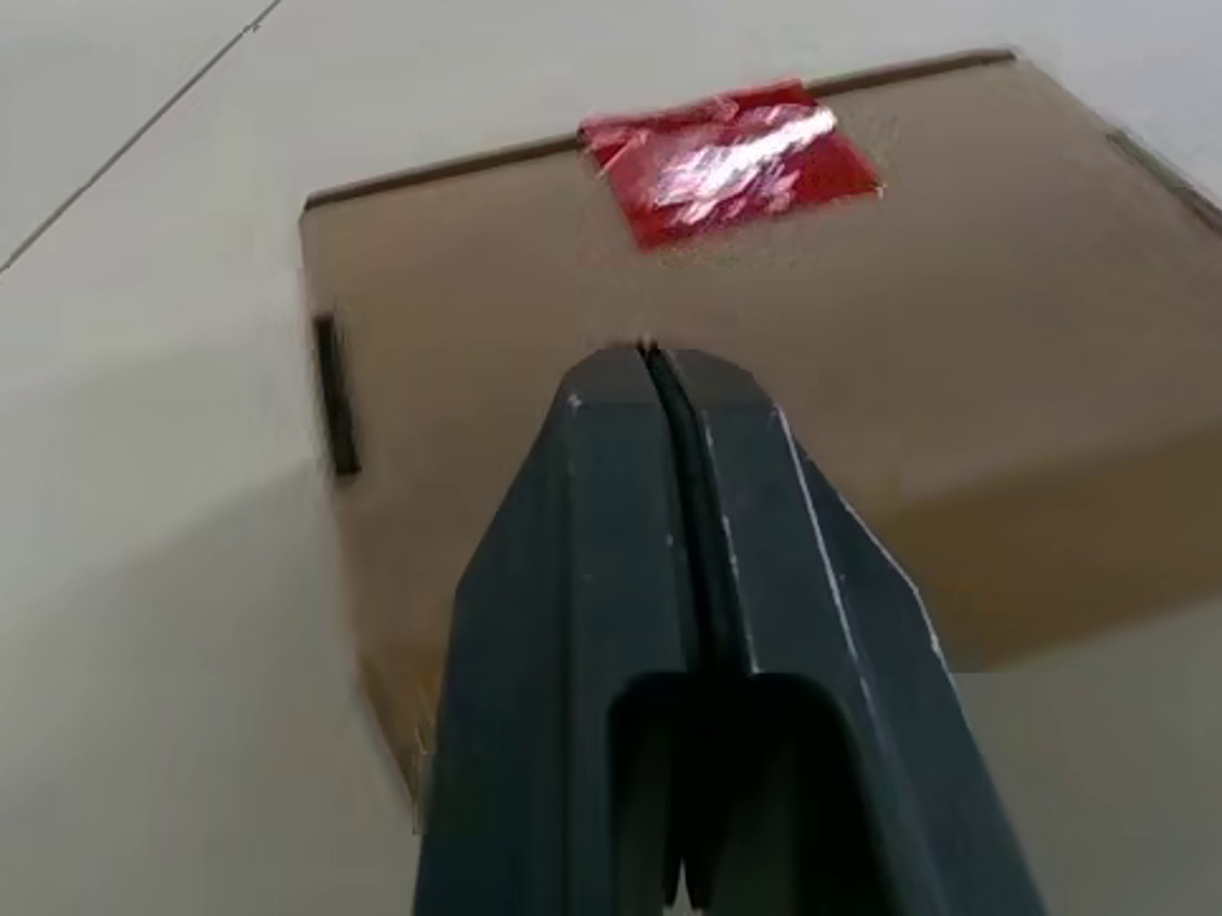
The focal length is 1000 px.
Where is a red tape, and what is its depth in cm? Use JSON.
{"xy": [729, 168], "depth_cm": 16.8}
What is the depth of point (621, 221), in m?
0.159
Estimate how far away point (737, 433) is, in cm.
7.2
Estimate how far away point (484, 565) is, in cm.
6.5
